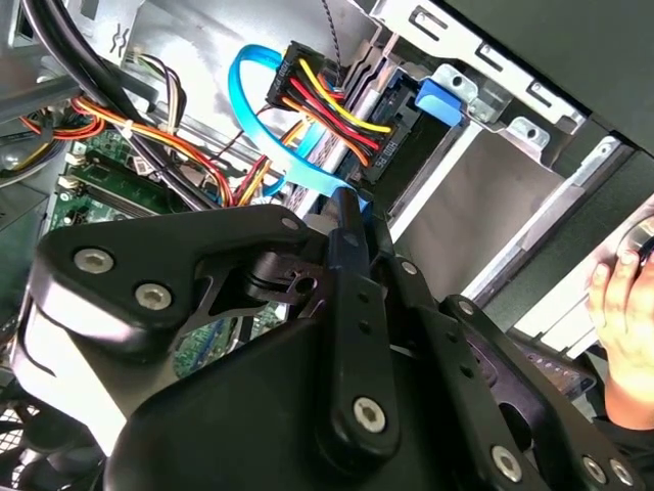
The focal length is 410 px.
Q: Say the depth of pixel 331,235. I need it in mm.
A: Close to 120 mm.
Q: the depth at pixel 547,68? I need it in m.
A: Looks like 0.124 m.
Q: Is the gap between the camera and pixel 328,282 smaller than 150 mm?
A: Yes.
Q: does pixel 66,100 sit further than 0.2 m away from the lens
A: Yes.
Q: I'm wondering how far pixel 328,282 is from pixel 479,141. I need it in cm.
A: Close to 21.1 cm.
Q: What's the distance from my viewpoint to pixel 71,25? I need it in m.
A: Estimated at 0.165 m.
